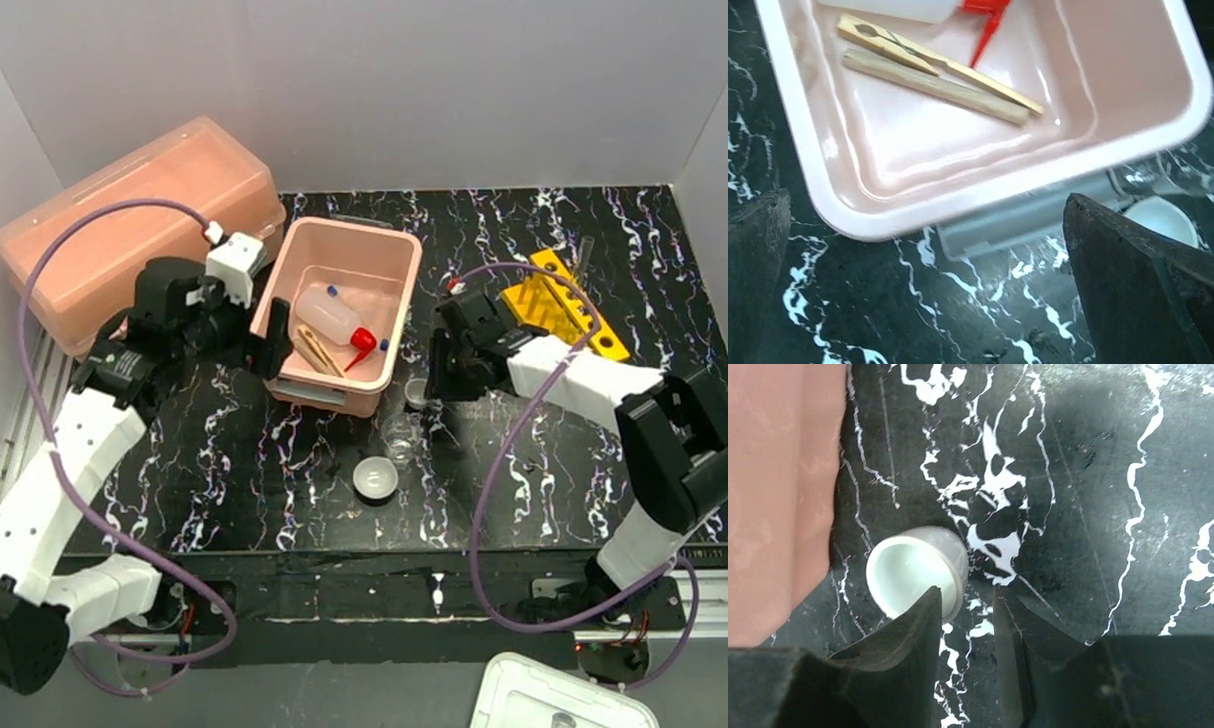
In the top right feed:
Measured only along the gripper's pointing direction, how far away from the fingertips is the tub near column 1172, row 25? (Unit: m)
0.122 meters.
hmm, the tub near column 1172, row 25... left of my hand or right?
Right.
